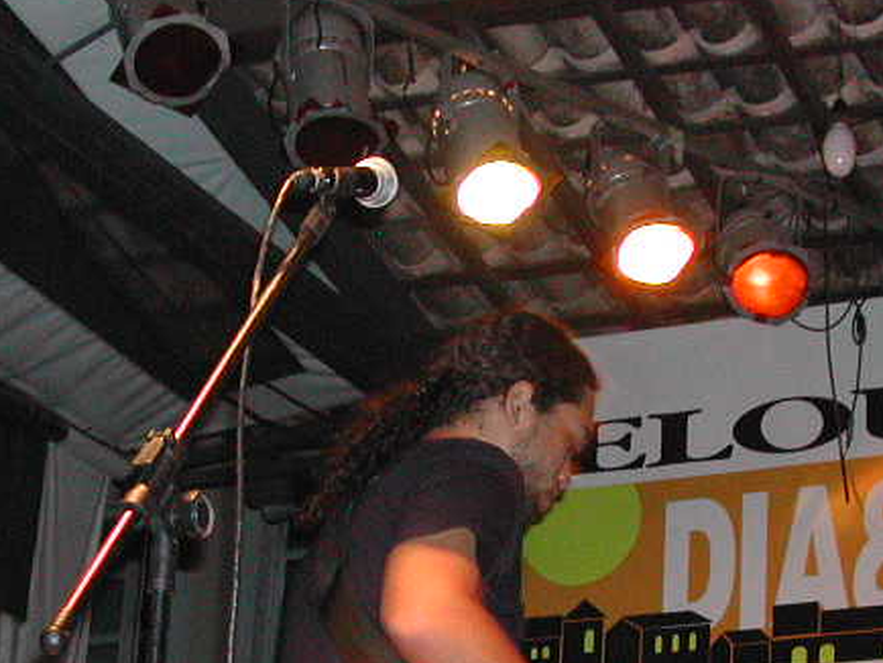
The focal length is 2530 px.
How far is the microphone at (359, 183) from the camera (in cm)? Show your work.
Edges: (319, 187), (396, 170)
Actual span parallel to the image plane ~ 7.7 cm
Span in the image = sqrt((396 - 319)**2 + (187 - 170)**2) = 79 px
Distance = focal length * actual span / span in the image = 2530 * 7.7 / 79 = 246.6 cm
